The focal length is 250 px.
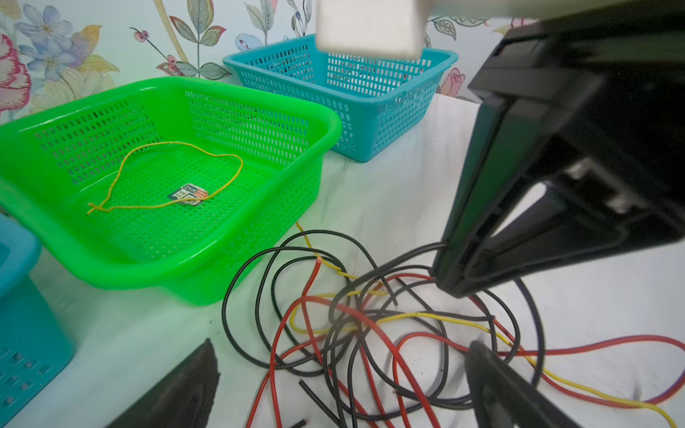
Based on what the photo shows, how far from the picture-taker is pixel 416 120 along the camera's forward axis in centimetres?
45.8

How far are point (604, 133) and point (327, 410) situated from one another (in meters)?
0.203

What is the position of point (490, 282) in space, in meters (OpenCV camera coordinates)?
(0.065, 0.028, 0.112)

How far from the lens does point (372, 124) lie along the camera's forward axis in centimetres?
33.4

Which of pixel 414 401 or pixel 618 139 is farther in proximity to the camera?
pixel 414 401

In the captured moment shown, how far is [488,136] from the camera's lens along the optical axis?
94mm

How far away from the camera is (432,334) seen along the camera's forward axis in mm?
211

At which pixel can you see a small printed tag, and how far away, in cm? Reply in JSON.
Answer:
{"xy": [189, 195], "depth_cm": 34.2}

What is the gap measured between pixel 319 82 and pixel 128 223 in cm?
48.3

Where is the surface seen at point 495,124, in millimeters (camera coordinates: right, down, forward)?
(55, -30, 92)

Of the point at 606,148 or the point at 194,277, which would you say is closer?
the point at 606,148

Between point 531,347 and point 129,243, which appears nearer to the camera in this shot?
point 531,347

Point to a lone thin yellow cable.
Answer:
(178,144)

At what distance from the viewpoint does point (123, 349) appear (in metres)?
0.212

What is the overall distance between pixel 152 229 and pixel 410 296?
300 millimetres

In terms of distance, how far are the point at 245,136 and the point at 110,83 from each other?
0.220m

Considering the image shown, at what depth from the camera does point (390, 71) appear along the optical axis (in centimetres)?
51.2

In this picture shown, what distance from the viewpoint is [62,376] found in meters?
0.199

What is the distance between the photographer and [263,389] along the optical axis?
191 mm
